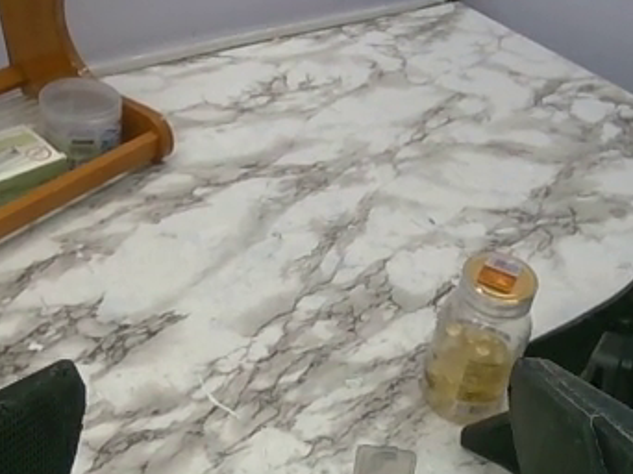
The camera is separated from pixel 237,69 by 74cm.
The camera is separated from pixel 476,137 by 67cm.
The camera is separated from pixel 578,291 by 51cm.
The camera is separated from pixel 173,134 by 63cm.
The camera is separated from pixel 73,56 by 60cm.
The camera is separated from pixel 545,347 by 43cm.
